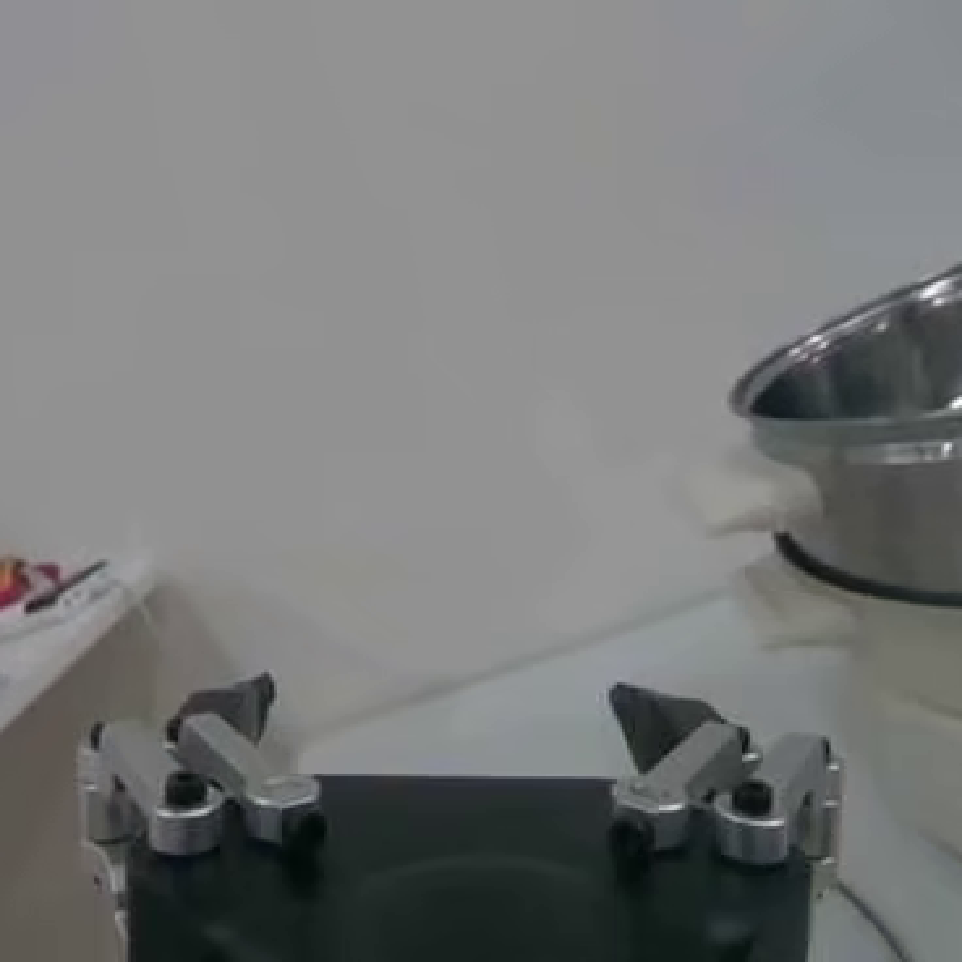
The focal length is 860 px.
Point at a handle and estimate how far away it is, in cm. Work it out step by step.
Position in the image: (754, 492)
Edges: (699, 515), (799, 469)
Span in the image = √((799 - 699)² + (515 - 469)²) = 110 px
Physical span ≈ 4.5 cm
Depth = focal length · physical span / span in the image = 860 · 4.5 / 110 = 35.2 cm
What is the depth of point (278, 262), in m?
0.70
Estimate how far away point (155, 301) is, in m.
0.72
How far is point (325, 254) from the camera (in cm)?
69.2
